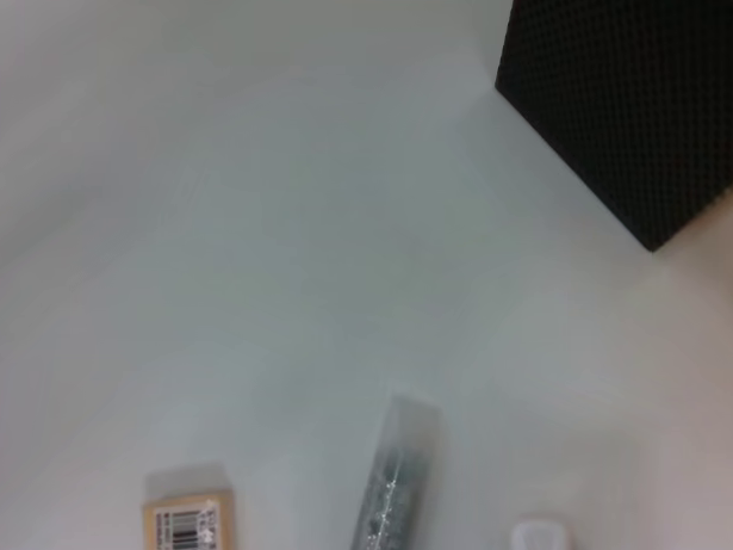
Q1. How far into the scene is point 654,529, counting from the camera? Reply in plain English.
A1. Along the camera's viewing axis, point 654,529 is 0.194 m out.

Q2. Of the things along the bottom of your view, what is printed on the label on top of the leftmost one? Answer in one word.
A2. Barcode

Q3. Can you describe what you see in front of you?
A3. I'm looking at a pale, mostly empty surface, and the view is a little blurry. A black object with a textured face is in the top right corner. Along the bottom edge are a tan item with a barcode label, a narrow clear item and a small white object, all partly cut off.

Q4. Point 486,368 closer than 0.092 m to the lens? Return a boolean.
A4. False

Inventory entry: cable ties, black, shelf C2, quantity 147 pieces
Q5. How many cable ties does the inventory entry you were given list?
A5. The entry lists 147 pieces.

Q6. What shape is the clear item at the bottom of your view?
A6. It looks long and narrow.

